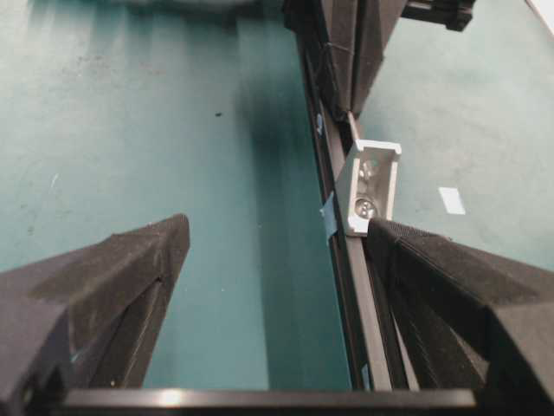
Which one is more in the foreground, pixel column 278, row 191 or pixel column 492, row 354?
=> Pixel column 492, row 354.
Straight-line distance, pixel column 201, row 230 to the fitting near column 371, row 185? No need to be exact. Spell it out.
=> Eight centimetres.
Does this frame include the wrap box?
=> Nope.
Is pixel column 517, row 331 at less than 4 centimetres from the camera?
=> Nope.
